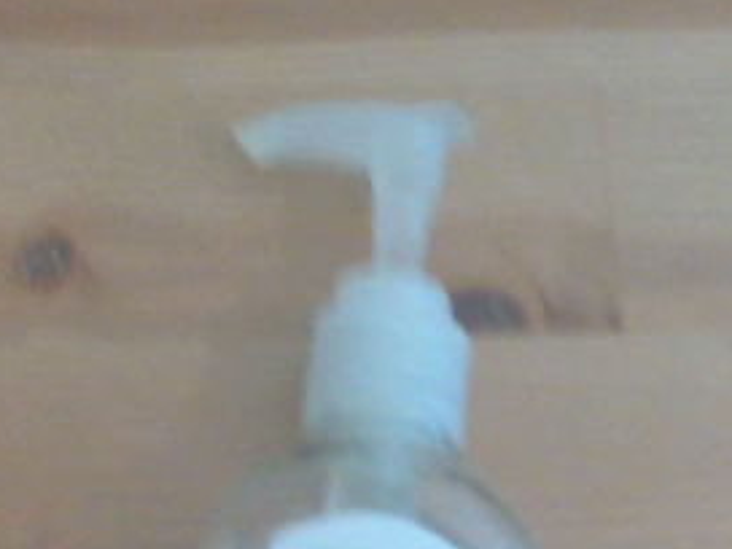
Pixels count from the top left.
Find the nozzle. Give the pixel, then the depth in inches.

column 359, row 143, 12 inches

